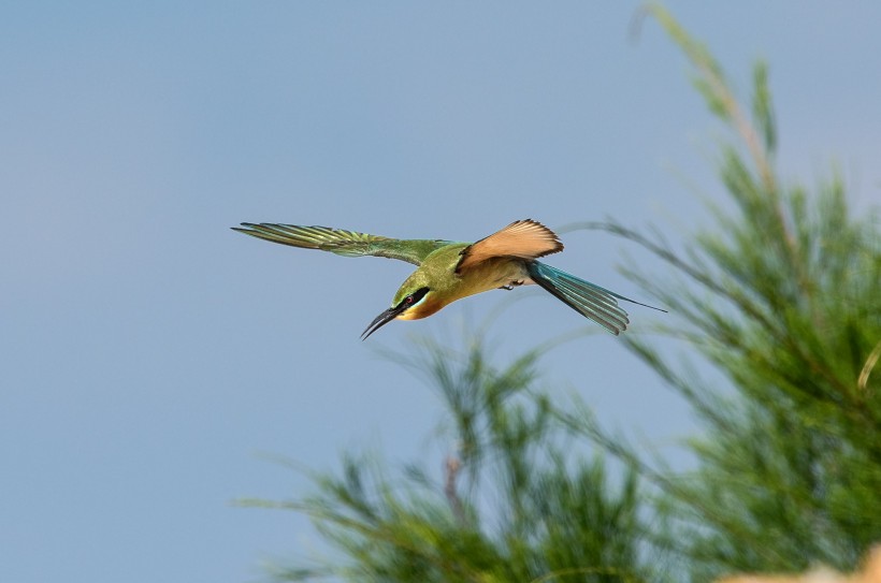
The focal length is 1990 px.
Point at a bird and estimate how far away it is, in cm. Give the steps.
Position in the image: (460, 267)
Edge pixels: (234, 229), (663, 309)
Span in the image = sqrt((663 - 234)^2 + (309 - 229)^2) = 436 px
Actual span: about 25.0 cm
Distance from the camera = focal length * actual span / span in the image = 1990 * 25.0 / 436 = 114.1 cm
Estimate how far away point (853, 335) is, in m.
1.354
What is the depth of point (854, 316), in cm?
137.5
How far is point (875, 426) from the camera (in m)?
1.376
